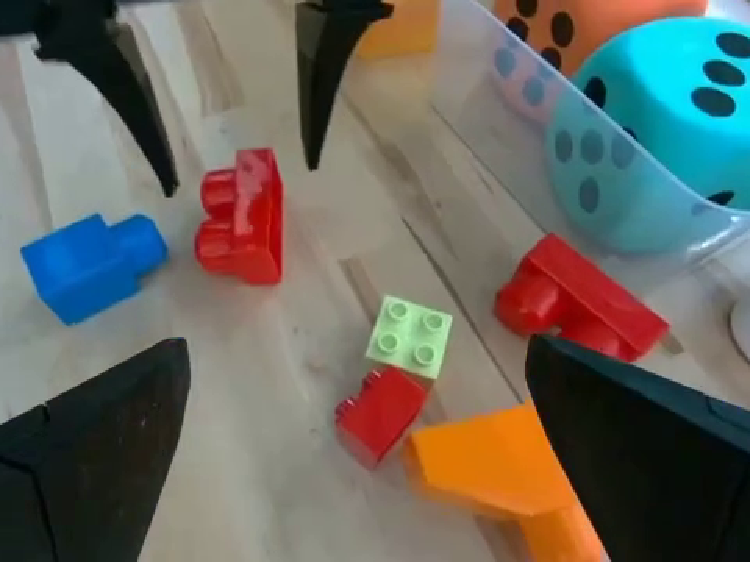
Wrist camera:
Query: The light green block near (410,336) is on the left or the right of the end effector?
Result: right
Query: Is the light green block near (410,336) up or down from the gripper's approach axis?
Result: down
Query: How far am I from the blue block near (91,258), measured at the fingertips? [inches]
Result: approximately 6.5 inches
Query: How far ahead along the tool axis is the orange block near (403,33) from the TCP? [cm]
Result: approximately 27.5 centimeters
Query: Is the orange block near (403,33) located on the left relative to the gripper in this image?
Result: no
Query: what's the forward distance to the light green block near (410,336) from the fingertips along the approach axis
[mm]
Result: approximately 102 millimeters
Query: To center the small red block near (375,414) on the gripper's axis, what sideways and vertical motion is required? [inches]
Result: 0.3 inches right; 2.4 inches down
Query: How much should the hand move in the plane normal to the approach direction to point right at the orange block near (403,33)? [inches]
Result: 1.6 inches right; 3.5 inches up
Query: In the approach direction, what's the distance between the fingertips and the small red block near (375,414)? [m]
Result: approximately 0.066 meters
